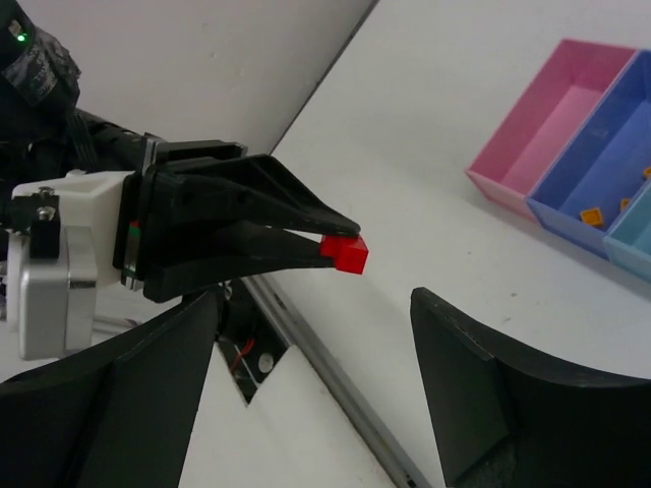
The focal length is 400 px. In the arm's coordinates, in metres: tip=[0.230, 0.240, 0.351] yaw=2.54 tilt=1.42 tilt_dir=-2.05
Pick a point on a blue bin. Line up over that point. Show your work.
Blue bin: at (597, 172)
Going straight down, the gripper lands at: (531, 398)
Offset right in the picture ≈ 0.117 m
Offset up in the picture ≈ 0.206 m
Picture right, in the arm's axes = (cos(yaw), sin(yaw)) = (cos(2.54), sin(2.54)) = (-0.824, 0.566)
Picture up, in the arm's axes = (-sin(yaw), cos(yaw)) = (-0.566, -0.824)
Move = offset right × picture right + offset up × picture up = 0.117 × (-0.824, 0.566) + 0.206 × (-0.566, -0.824) = (-0.213, -0.104) m
Target = tip + move = (0.230, 0.240) + (-0.213, -0.104) = (0.017, 0.136) m
Length of the move = √((-0.213)² + (-0.104)²) = 0.237 m
Lined up to begin with (within 0.02 m)? 0.237 ≥ 0.02, so no
